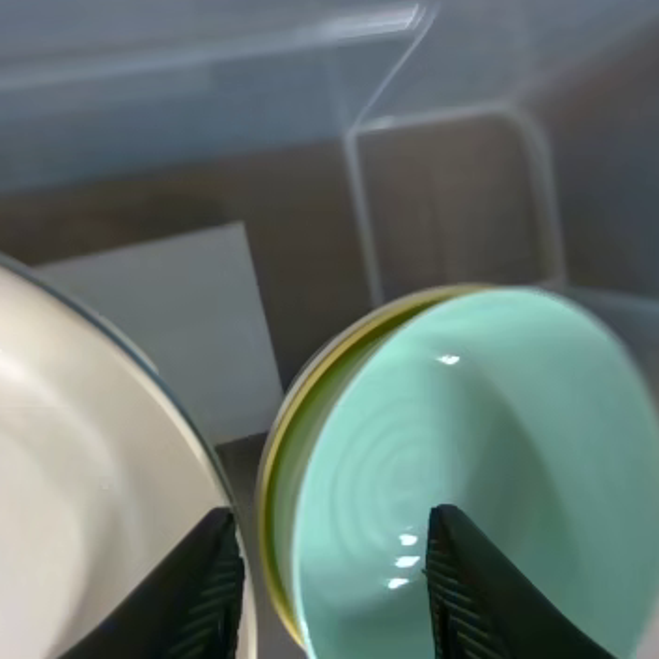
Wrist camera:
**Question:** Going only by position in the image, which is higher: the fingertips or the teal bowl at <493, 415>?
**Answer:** the teal bowl at <493, 415>

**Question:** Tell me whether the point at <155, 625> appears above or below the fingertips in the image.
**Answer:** below

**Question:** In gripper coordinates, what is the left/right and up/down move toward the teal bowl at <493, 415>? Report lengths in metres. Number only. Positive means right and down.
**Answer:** (0.052, 0.044)

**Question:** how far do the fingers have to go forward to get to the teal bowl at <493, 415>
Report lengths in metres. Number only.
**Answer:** 0.098

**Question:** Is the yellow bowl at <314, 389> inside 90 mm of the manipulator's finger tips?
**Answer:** yes

